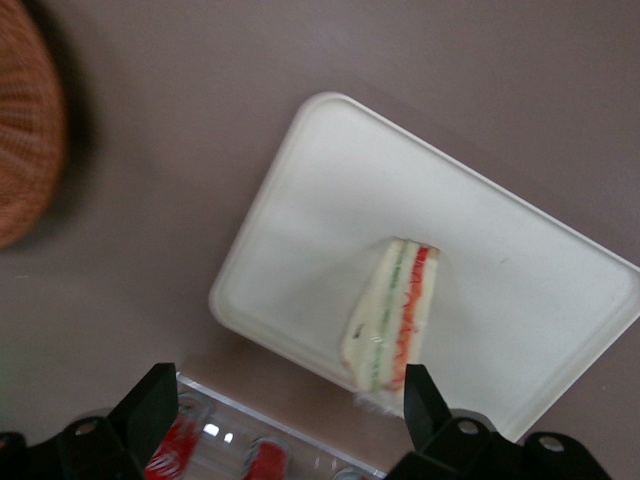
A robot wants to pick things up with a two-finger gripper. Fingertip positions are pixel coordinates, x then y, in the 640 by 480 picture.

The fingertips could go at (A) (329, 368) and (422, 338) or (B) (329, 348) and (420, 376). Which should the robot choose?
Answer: B

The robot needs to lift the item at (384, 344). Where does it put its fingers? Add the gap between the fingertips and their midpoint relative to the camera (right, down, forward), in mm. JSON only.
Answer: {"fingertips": [[341, 378], [435, 353]], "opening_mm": 88, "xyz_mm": [58, 109, 347]}

